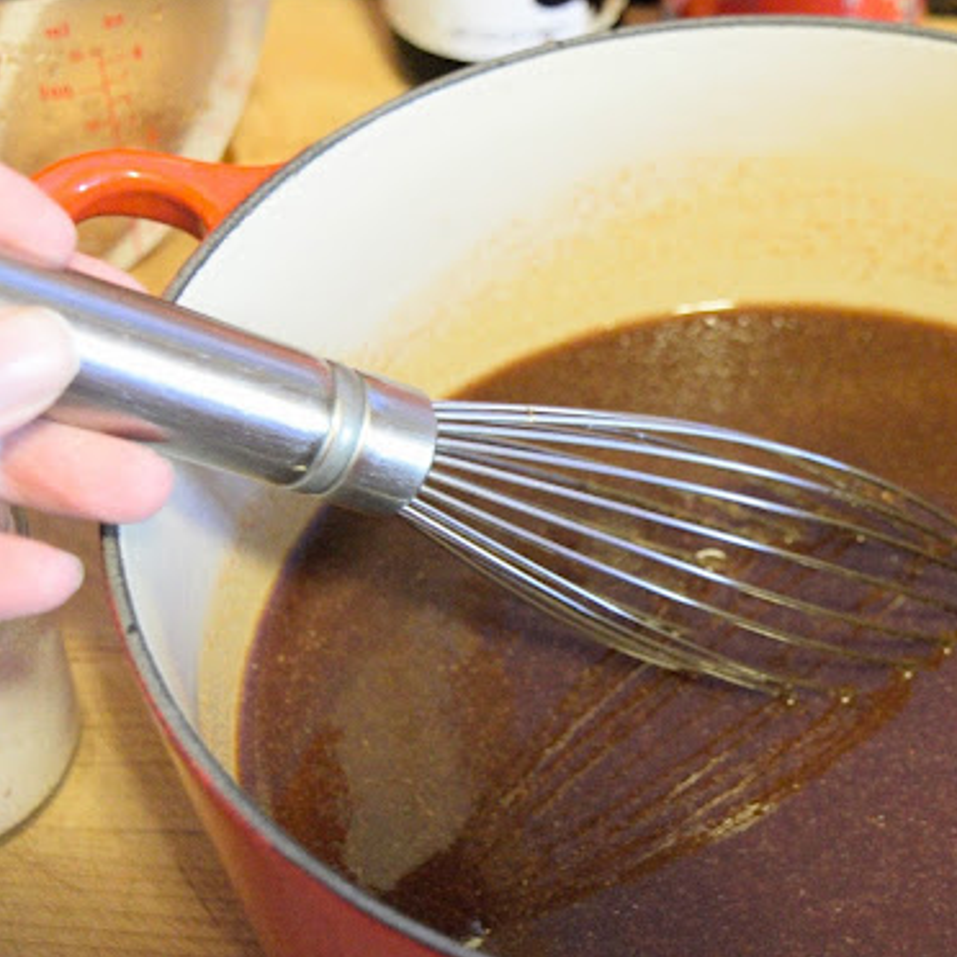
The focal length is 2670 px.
How far is the pot handle at (150, 186) from me, looking through this camera? (Unit: inches) Return JSON.
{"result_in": 22.1}

